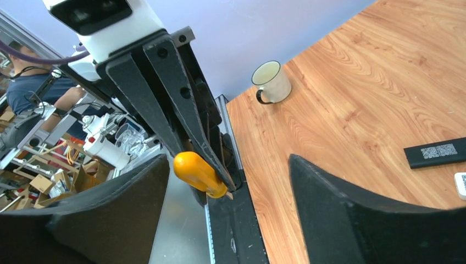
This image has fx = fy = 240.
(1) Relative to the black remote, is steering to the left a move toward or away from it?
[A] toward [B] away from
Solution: B
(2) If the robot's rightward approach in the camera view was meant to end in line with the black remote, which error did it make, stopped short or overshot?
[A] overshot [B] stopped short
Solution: B
